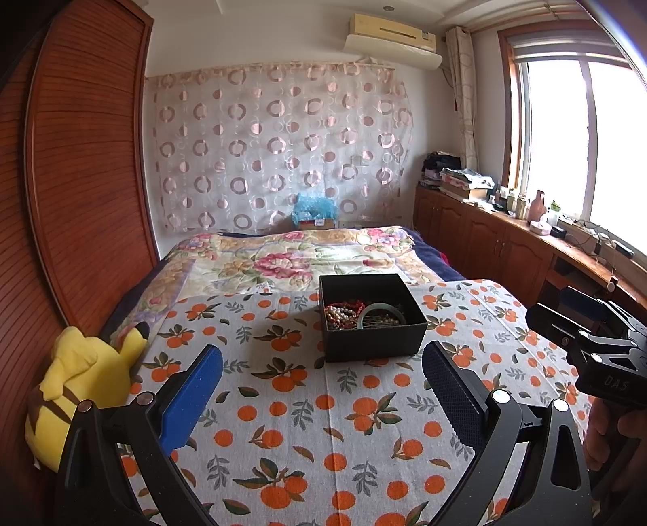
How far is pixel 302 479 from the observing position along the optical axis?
171 mm

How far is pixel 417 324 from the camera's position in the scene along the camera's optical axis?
28.2 centimetres

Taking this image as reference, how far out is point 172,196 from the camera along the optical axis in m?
1.811

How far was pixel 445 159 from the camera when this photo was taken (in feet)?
6.013

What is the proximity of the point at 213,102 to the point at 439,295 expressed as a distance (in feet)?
6.937

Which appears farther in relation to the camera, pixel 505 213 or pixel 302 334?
pixel 505 213

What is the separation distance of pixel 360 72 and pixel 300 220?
143.7cm

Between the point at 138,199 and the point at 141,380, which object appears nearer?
the point at 141,380

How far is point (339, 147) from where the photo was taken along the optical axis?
190.6 centimetres

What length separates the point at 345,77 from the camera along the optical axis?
1.594m

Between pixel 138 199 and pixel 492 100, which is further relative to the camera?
pixel 492 100

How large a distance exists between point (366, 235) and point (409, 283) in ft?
1.798

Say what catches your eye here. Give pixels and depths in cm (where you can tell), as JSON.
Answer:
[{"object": "orange-print cloth", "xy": [307, 409], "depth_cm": 24.3}, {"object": "wooden wardrobe", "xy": [72, 194]}, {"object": "black open box", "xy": [376, 340], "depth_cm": 28.6}, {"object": "green bangle", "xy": [380, 314]}, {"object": "floral quilt", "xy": [290, 262], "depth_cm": 118.4}, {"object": "yellow plush toy", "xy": [77, 389]}]

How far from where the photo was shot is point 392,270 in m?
1.124

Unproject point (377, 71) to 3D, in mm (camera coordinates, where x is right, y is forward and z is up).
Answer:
(469, 1580, 1766)

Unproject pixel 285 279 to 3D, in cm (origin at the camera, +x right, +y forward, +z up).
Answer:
(-15.8, 103.5, -1.8)

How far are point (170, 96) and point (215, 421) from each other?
7.661 ft

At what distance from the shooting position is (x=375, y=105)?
5.711 ft
